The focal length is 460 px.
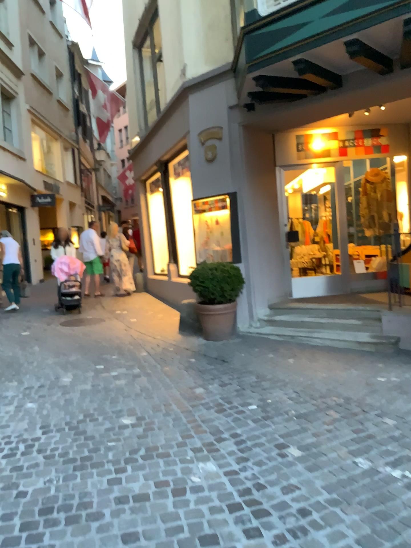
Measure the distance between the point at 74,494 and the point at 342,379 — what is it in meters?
2.55

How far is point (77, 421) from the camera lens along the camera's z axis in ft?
11.2

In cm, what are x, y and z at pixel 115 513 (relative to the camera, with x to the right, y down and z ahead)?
(-44, 121, 226)

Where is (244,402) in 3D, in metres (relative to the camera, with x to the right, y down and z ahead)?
(0.31, 1.07, 3.65)

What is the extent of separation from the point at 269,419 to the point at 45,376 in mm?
2401

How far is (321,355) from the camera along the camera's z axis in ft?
16.4

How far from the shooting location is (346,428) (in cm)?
309

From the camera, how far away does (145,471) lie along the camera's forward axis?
104 inches

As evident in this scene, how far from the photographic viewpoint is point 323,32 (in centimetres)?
425

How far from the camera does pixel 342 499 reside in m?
2.29

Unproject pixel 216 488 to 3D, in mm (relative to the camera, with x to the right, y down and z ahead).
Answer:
(62, 1170, 2439)

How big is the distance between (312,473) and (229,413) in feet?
3.28

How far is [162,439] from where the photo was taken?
3062mm

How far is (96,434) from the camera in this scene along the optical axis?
3174mm

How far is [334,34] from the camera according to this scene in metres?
4.21
